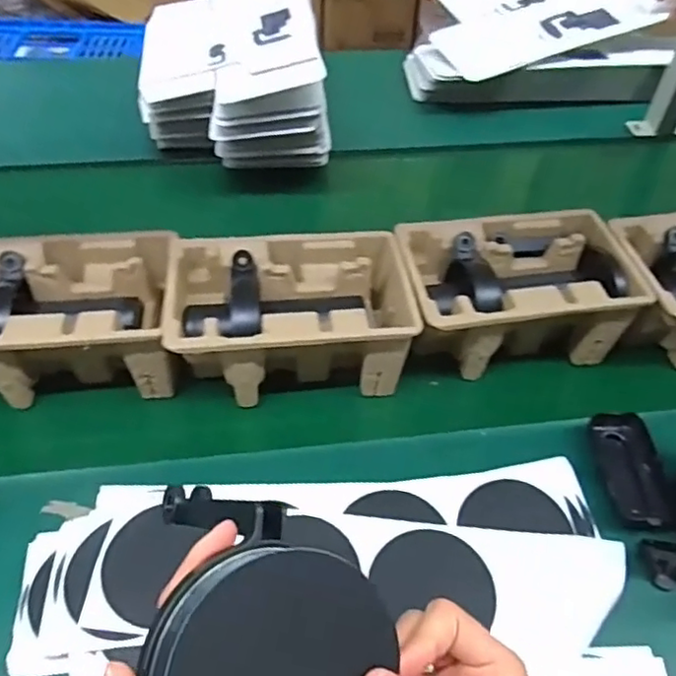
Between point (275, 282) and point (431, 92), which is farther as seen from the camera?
point (431, 92)

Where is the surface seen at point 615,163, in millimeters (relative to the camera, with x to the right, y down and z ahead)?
(508, -320, 1138)

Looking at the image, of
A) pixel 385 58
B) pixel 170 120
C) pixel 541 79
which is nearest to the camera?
pixel 170 120

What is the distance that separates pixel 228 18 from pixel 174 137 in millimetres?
284

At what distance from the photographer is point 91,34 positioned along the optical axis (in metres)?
1.389

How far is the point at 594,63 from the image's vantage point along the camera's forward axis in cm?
101.1

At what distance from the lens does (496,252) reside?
63.3 centimetres

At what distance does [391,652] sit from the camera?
0.257 meters

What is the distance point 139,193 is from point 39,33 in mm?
756

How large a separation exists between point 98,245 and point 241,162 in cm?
32.1

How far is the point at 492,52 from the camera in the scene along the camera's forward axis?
1024mm

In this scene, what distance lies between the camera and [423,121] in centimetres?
104.5

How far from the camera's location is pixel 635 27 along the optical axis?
103.9 centimetres

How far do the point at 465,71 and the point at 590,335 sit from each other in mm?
576

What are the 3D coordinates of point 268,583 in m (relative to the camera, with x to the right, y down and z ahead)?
(-0.028, 0.098, 0.246)

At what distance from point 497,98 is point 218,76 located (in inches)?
17.76

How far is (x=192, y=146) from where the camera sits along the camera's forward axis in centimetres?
88.9

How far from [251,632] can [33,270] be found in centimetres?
47.2

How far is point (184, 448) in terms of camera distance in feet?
2.041

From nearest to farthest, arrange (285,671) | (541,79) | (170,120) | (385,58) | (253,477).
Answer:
(285,671) < (253,477) < (170,120) < (541,79) < (385,58)

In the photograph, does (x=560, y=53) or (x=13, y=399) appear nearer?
(x=13, y=399)

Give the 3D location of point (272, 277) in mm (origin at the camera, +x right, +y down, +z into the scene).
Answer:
(-64, -59, 600)

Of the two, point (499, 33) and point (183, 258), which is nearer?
point (183, 258)
